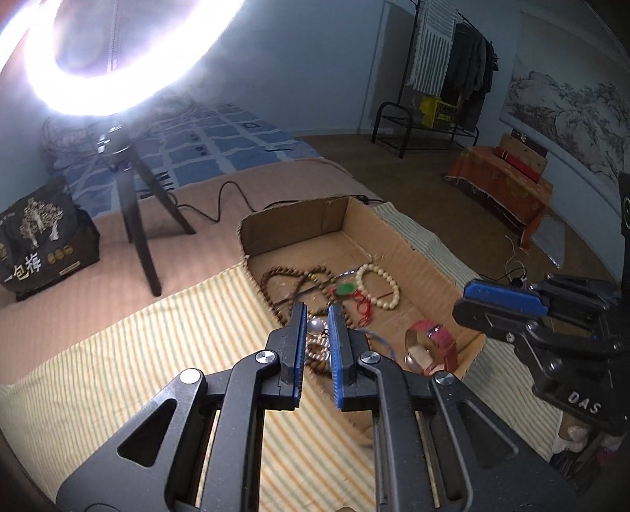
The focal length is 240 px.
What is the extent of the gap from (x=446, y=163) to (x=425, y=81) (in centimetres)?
72.8

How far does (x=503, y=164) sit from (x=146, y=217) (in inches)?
71.22

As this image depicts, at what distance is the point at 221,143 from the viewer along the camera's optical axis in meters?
0.654

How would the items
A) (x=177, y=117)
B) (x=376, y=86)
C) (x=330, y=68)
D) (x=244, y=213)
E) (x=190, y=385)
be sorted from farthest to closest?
(x=376, y=86)
(x=330, y=68)
(x=177, y=117)
(x=244, y=213)
(x=190, y=385)

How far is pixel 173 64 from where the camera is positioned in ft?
0.463

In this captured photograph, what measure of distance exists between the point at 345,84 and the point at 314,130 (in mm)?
469

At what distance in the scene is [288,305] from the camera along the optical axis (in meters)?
0.257

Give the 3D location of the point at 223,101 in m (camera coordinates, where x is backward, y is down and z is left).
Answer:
(-1.238, -0.926, 0.574)

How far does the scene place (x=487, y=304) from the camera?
0.346 feet

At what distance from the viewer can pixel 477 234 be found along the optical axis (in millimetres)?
1045

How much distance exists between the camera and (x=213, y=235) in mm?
341

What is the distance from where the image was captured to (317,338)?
227 millimetres

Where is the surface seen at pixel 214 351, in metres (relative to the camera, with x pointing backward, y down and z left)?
(-0.212, 0.102, 0.101)

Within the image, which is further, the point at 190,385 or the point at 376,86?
the point at 376,86

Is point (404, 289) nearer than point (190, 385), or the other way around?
point (190, 385)

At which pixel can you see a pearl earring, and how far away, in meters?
(315, 325), 0.237 meters

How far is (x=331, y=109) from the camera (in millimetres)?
1690

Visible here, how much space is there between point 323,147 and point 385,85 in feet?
3.126
